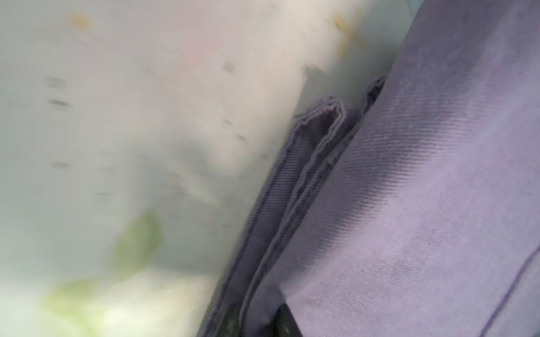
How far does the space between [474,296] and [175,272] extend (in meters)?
0.19

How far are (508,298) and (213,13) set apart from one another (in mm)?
266

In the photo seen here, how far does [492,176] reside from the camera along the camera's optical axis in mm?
124

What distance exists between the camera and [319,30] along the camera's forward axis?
0.351 feet

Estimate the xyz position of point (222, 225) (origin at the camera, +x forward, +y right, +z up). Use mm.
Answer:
(107, -22, -25)

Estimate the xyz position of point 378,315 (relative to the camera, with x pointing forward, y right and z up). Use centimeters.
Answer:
(12.3, 5.6, -7.2)

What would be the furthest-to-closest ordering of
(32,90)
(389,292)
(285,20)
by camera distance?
(389,292) > (285,20) > (32,90)

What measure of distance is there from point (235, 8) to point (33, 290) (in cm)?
12.8

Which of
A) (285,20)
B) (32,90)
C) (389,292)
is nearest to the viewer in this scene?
(32,90)

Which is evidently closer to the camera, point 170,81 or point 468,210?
point 170,81

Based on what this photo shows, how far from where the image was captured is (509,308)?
188mm

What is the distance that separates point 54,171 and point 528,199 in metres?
0.24

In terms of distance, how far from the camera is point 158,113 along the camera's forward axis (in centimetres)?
8.8

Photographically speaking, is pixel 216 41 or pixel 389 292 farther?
pixel 389 292

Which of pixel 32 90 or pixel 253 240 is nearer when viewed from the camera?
pixel 32 90

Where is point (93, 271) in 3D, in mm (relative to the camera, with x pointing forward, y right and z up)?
(89, -71, -39)

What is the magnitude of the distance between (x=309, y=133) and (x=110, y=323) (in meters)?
0.12

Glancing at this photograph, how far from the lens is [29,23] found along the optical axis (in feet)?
0.23

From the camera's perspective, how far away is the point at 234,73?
0.10 metres

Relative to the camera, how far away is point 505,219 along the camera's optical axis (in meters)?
0.14

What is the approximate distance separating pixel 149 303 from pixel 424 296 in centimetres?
14.4

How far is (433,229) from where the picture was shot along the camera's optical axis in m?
0.12

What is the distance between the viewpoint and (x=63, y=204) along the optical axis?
0.08 metres
